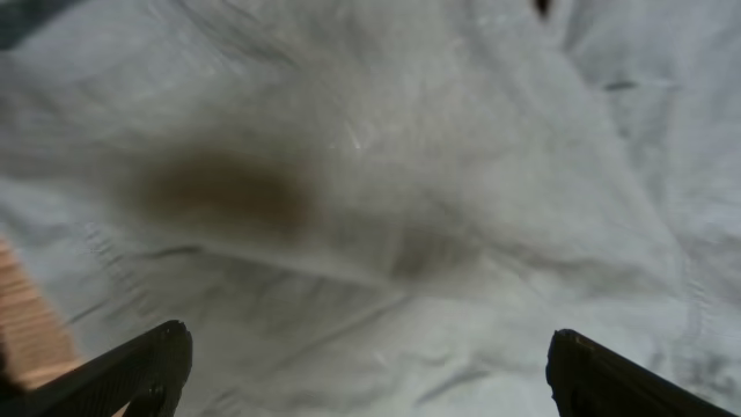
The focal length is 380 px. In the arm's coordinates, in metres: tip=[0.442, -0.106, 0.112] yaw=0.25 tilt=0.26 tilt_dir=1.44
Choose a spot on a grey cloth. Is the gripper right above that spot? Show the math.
Grey cloth: pixel (351, 181)
Spot straight below the gripper: (350, 224)
Offset right in the picture ≈ 0.001 m
Offset up in the picture ≈ 0.024 m
Picture right, in the arm's axes = (cos(yaw), sin(yaw)) = (cos(0.25), sin(0.25)) = (0.969, 0.247)
Picture up, in the arm's axes = (-sin(yaw), cos(yaw)) = (-0.247, 0.969)
Move = offset right × picture right + offset up × picture up = 0.001 × (0.969, 0.247) + 0.024 × (-0.247, 0.969) = (-0.005, 0.024) m
New position = tip + move = (0.442, -0.106) + (-0.005, 0.024) = (0.437, -0.082) m
Distance to move = √((-0.005)² + 0.024²) = 0.025 m
Lined up (within 0.02 m)? 0.025 ≥ 0.02, so no
